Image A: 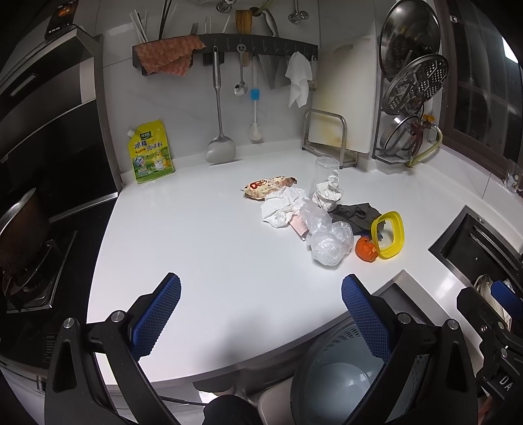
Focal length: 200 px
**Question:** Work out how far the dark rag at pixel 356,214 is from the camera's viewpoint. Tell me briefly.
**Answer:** It's 0.322 metres away.

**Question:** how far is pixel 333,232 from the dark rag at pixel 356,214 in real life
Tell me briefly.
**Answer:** About 0.077 metres.

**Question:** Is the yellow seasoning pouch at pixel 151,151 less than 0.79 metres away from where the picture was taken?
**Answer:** Yes.

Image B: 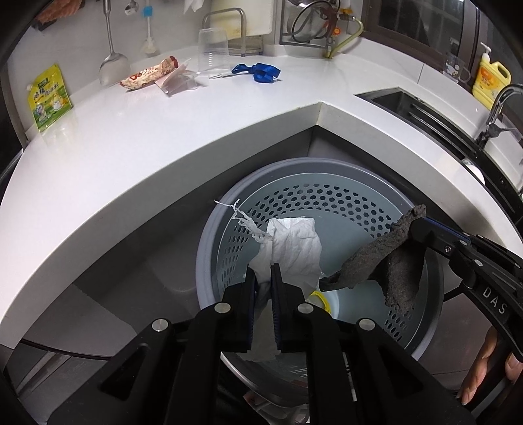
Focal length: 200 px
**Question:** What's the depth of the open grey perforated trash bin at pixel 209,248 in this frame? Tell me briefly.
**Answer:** 0.169 metres from the camera.

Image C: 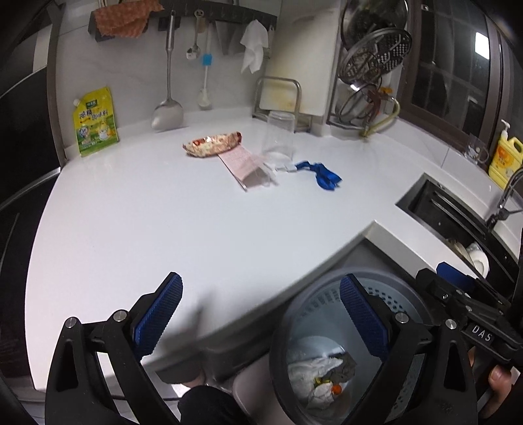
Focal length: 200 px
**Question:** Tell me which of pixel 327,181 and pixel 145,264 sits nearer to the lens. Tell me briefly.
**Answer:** Pixel 145,264 is nearer the lens.

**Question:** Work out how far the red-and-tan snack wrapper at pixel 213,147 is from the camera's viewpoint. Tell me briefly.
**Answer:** Approximately 0.370 metres.

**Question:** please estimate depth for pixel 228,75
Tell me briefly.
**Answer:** Its depth is about 0.545 metres.

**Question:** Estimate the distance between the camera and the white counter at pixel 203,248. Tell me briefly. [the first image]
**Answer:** Roughly 0.315 metres from the viewpoint.

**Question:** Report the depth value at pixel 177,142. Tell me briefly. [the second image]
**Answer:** Around 0.145 metres.

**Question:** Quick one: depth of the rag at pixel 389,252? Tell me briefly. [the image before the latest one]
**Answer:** Somewhere near 0.138 metres.

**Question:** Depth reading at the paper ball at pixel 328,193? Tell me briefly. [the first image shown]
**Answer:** Around 0.326 metres.

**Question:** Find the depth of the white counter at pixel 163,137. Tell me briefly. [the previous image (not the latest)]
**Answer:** Maybe 0.150 metres.

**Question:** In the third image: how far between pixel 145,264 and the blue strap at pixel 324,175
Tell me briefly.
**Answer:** Somewhere around 0.295 metres.

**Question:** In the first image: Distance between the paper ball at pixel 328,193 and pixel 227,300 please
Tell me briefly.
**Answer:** Somewhere around 0.233 metres.

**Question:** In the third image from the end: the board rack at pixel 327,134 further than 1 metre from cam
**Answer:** No.

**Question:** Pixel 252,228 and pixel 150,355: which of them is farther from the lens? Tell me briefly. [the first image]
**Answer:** Pixel 252,228 is more distant.

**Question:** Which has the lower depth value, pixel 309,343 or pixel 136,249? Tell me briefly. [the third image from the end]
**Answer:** Pixel 309,343 is nearer the lens.

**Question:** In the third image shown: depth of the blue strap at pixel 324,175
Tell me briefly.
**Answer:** Its depth is about 0.324 metres.

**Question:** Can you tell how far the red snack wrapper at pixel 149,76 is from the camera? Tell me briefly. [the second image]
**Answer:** 0.265 metres from the camera.

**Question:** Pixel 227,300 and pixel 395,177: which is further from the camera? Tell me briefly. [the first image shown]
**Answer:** Pixel 395,177 is deeper.

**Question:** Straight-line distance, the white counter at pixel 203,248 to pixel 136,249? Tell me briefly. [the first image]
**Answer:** They're about 0.130 metres apart.

